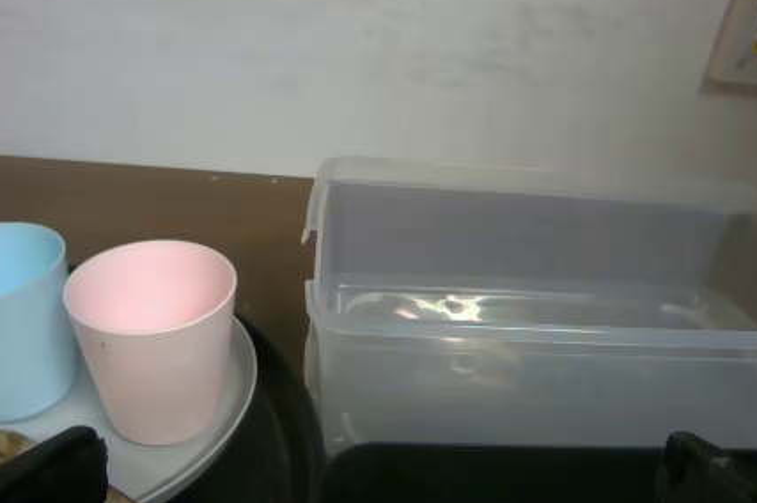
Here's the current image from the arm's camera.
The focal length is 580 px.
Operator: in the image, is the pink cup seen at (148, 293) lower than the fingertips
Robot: No.
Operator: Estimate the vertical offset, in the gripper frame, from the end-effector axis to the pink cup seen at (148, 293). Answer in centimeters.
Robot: You'd move 7.5 cm down.
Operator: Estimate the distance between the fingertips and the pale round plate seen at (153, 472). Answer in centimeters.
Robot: Distance is 22.8 cm.
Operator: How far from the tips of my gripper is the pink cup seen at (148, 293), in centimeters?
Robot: 23.9 cm, roughly.
